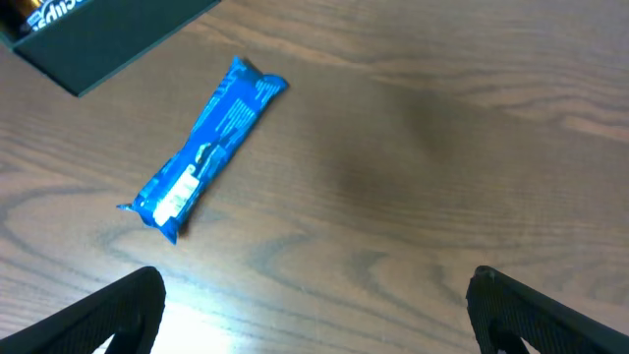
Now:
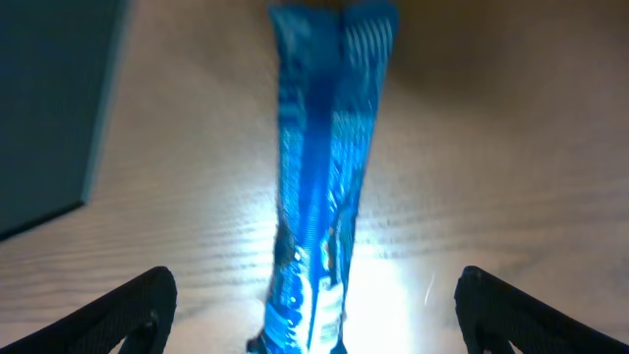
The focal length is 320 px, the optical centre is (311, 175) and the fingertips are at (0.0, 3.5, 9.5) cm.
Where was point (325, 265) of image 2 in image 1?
[197, 159]
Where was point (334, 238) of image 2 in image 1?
[208, 152]
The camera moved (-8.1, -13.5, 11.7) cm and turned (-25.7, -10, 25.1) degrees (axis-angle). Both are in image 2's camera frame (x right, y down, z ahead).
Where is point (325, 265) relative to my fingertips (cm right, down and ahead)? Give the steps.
Same point in image 1: (197, 159)
Lens distortion: small
Corrected for the turn = (197, 159) rotated by (25.7, 10, -25.1) degrees = (220, 54)
Shift in y = 54 - 265 = -211 px
Pixels from centre = 54 - 175 = -121 px
Depth = (focal length * move down - pixels from centre * move ahead) / shift = (320 * (-13.5) - (-121) * 11.7) / (-211) = (-4320 - (-1415.7)) / (-211) = -2904.3 / (-211) = 13.8 cm
Right of the camera = (x - centre x) * depth / focal length = (325 - 311) * 13.8 / 320 = 0.6 cm
Down from the camera = (y - centre y) * depth / focal length = (265 - 175) * 13.8 / 320 = 3.9 cm
Offset = (right, down, depth) - fingertips = (0.6, 3.9, 13.8) - (0.0, 3.5, 9.5) = (0.6, 0.4, 4.3) cm
Between the fingers? no
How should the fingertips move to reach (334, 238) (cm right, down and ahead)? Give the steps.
Same point in image 1: (208, 152)
Lens distortion: small
Corrected for the turn = (208, 152) rotated by (25.7, 10, -25.1) degrees = (226, 42)
Shift in y = 42 - 238 = -196 px
Pixels from centre = 42 - 175 = -133 px
Depth = (focal length * move down - pixels from centre * move ahead) / shift = (320 * (-13.5) - (-133) * 11.7) / (-196) = (-4320 - (-1556.1)) / (-196) = -2763.9 / (-196) = 14.1 cm
Right of the camera = (x - centre x) * depth / focal length = (334 - 311) * 14.1 / 320 = 1.0 cm
Down from the camera = (y - centre y) * depth / focal length = (238 - 175) * 14.1 / 320 = 2.8 cm
Offset = (right, down, depth) - fingertips = (1.0, 2.8, 14.1) - (0.0, 3.5, 9.5) = (1.0, -0.7, 4.6) cm
Between the fingers? no
